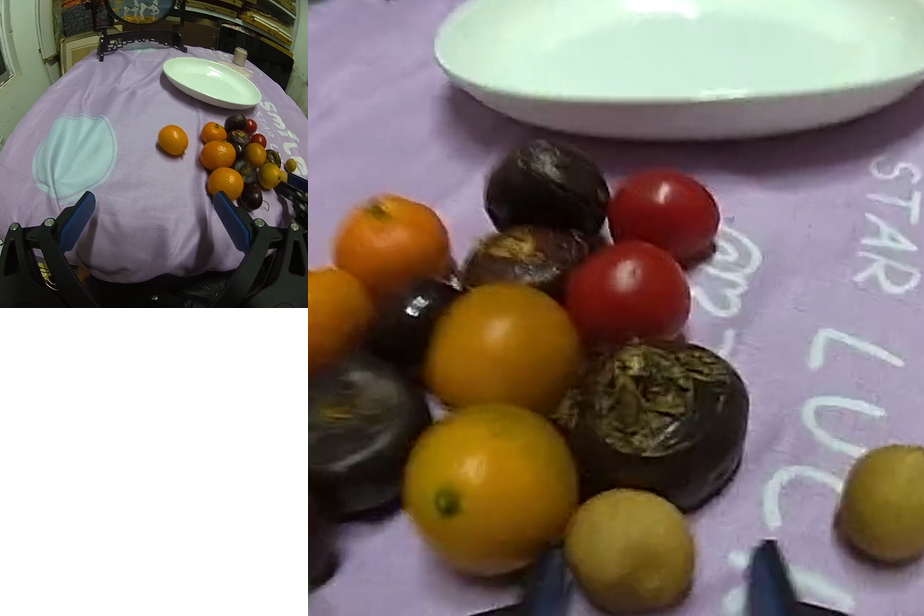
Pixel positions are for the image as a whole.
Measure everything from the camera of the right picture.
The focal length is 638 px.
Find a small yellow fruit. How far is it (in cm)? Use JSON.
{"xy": [631, 553], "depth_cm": 11.5}
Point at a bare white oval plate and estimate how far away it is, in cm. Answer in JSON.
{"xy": [688, 25], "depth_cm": 31.5}
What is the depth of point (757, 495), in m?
0.143
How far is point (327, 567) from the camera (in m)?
0.129
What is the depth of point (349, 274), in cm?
17.9
